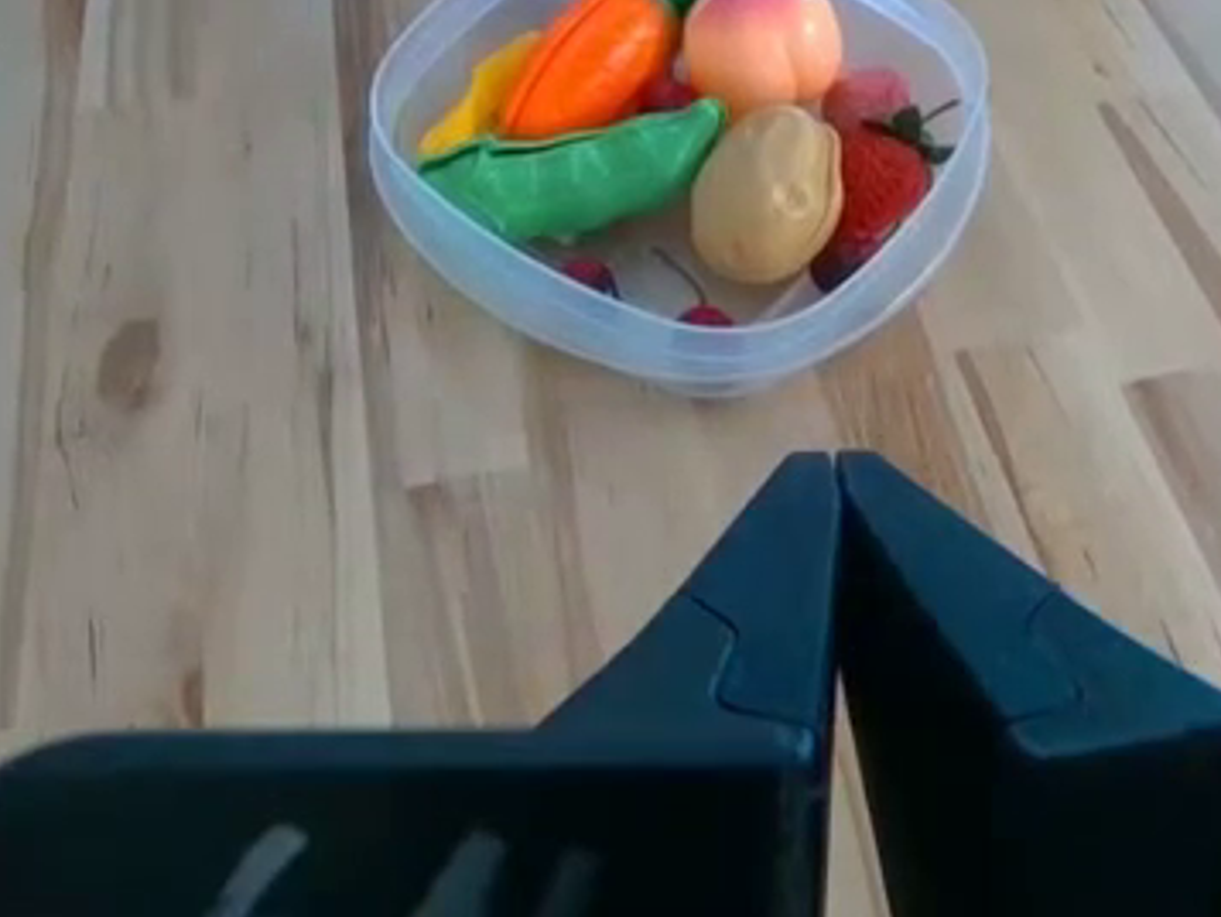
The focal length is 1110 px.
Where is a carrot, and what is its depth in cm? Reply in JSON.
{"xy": [607, 42], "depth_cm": 36.2}
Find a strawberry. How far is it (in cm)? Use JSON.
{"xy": [890, 152], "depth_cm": 35.4}
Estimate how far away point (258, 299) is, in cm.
34.3
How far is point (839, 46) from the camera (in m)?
0.38
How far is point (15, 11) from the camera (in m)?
0.41
